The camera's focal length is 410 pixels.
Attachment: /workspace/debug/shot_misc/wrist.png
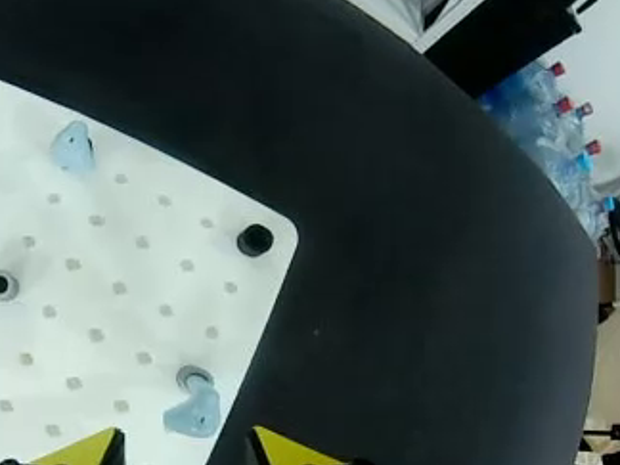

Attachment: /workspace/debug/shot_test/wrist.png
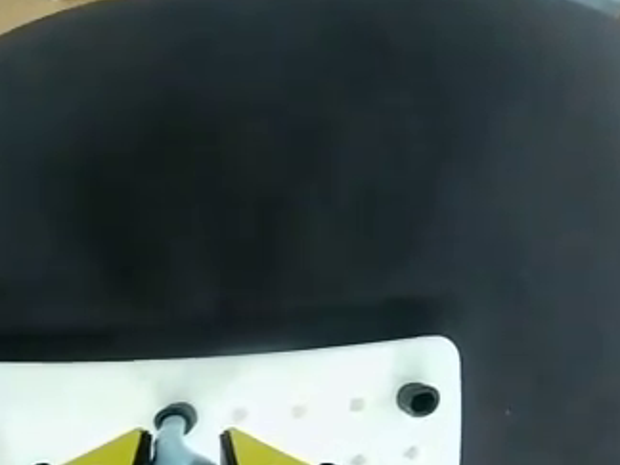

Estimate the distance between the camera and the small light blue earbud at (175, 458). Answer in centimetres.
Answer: 8.2 cm
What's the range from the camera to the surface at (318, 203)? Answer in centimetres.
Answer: 15.1 cm
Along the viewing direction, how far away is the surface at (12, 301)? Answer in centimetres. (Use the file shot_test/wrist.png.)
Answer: 12.8 cm
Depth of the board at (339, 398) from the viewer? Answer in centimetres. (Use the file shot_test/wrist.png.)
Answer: 12.6 cm
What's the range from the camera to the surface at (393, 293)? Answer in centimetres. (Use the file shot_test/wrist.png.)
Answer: 14.4 cm
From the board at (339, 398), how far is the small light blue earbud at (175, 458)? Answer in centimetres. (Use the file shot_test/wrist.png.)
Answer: 6.0 cm
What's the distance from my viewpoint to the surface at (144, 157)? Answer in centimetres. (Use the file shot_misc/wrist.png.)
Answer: 15.5 cm
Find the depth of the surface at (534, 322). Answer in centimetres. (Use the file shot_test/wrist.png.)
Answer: 14.7 cm
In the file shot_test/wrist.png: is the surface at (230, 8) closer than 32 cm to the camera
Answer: yes
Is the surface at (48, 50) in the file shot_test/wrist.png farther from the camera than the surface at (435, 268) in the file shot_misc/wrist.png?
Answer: no
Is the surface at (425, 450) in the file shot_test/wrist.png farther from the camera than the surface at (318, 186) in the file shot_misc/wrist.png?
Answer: no
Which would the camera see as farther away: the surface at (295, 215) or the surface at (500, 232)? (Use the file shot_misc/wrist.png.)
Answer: the surface at (500, 232)
